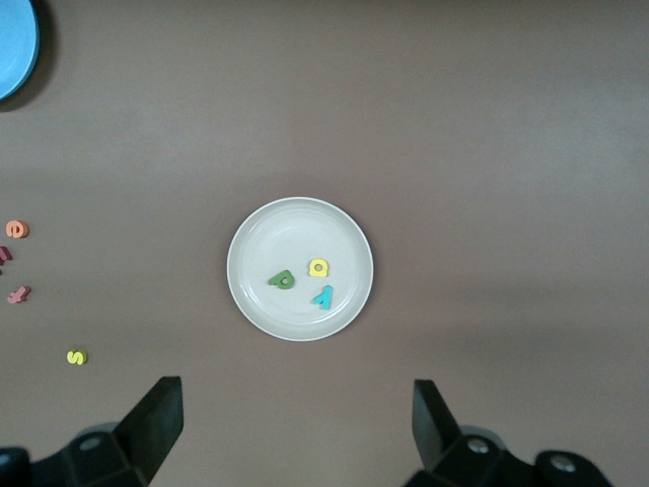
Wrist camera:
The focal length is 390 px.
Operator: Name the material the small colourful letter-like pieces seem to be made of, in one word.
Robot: Plastic
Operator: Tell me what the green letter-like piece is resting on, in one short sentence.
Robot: The green piece is resting on the round white plate.
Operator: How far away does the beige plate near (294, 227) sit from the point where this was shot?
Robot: approx. 545 millimetres
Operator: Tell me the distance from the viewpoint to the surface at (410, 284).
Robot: approx. 553 millimetres
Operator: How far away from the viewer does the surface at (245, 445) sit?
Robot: approx. 595 millimetres
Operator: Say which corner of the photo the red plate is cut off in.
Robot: The plate cut off in the top left corner is blue, not red.
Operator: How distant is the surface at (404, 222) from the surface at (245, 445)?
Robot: approx. 412 millimetres
